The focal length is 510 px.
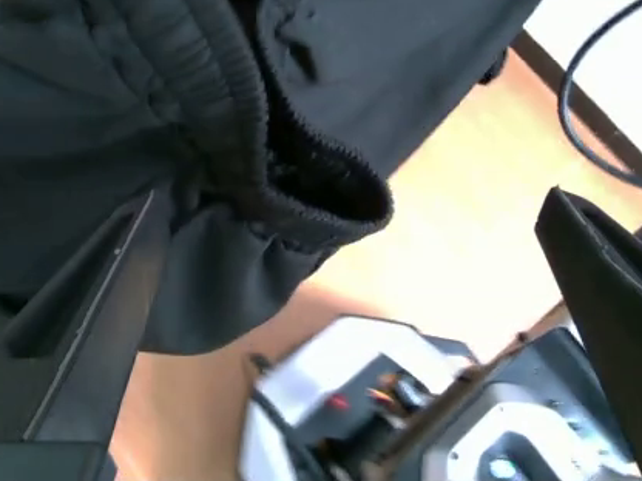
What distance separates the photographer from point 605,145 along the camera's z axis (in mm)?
1594

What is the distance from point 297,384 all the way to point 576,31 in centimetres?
130.5

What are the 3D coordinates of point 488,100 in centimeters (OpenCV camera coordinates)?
(53.4, -44.6, 159.2)

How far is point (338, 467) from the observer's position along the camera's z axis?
96.8cm

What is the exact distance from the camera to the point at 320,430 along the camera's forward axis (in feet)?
3.193

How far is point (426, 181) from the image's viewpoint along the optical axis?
1.470 meters

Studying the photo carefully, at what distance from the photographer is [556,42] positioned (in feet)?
5.057

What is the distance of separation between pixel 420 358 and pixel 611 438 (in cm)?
59.0

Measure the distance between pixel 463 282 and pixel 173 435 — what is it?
836 millimetres

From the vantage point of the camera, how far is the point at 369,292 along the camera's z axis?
4.403 feet

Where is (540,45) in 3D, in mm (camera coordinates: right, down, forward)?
(703, -624, 1585)

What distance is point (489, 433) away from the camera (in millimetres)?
451

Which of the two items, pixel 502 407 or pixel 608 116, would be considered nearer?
pixel 502 407

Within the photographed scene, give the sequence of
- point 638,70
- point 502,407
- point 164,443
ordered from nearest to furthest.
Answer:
point 502,407, point 164,443, point 638,70

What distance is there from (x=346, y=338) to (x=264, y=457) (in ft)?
0.903

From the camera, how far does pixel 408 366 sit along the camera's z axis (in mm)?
1041

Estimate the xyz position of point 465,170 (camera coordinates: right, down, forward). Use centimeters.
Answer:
(43.1, -21.0, 150.1)

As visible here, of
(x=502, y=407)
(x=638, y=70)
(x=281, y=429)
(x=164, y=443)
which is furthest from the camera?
(x=638, y=70)

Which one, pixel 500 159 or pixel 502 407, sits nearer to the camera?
pixel 502 407

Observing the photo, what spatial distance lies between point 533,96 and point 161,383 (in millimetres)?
1411

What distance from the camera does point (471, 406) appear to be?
1.528 feet

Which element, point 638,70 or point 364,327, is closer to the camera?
point 364,327

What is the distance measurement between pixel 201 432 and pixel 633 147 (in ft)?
4.878
